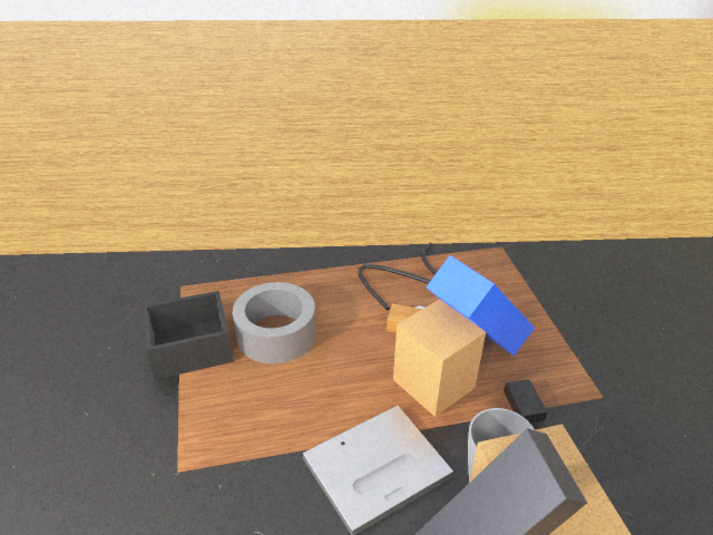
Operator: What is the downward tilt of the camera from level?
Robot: 38°
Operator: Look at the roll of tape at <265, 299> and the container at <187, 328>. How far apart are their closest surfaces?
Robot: 0.4 in
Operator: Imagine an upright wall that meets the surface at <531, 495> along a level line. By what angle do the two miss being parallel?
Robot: 34°
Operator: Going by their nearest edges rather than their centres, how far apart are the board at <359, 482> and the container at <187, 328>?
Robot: 6.9 in
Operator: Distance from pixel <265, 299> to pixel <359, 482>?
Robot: 11.6 in
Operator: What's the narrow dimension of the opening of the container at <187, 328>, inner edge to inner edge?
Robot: 2.9 in
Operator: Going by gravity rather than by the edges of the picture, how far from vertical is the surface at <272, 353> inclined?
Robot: 0°
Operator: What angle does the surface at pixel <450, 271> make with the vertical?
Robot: 50°
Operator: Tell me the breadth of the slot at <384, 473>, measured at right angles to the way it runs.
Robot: 0.7 in
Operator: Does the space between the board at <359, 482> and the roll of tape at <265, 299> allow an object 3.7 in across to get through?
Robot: Yes
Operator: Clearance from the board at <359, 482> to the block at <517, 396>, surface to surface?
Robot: 4.4 in
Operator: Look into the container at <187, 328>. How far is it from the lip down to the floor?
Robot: 1.8 in
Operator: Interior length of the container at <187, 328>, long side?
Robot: 3.5 in
